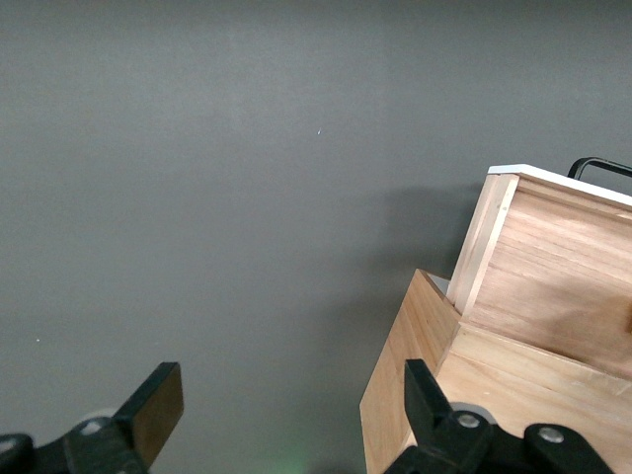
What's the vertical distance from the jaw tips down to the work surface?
about 43.2 cm
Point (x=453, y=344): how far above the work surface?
about 21.4 cm
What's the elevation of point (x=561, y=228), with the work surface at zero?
about 12.3 cm
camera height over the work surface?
about 57.8 cm
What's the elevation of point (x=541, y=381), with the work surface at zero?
about 21.5 cm
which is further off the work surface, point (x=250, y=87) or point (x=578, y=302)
point (x=578, y=302)
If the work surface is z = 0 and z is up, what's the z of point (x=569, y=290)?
about 13.0 cm
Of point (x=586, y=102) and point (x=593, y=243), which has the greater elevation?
point (x=593, y=243)
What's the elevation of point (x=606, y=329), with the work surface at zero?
about 13.5 cm
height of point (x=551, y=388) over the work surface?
about 21.5 cm
